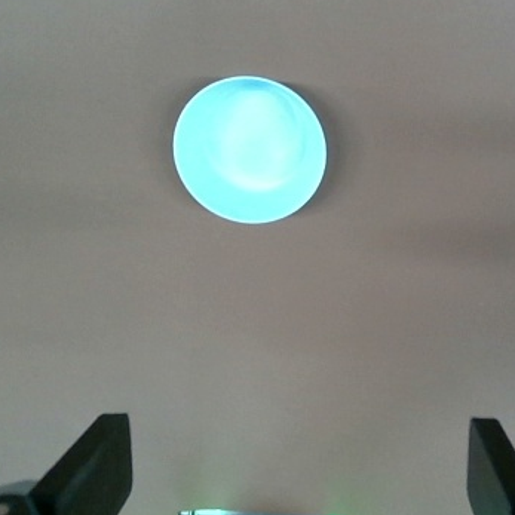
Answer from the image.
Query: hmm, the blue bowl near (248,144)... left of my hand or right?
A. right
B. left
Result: B.
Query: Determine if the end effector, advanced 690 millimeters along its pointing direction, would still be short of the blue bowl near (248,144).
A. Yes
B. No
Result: B.
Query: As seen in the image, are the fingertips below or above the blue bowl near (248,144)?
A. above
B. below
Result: B.
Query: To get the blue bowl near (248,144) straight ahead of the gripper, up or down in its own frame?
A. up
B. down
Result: A.
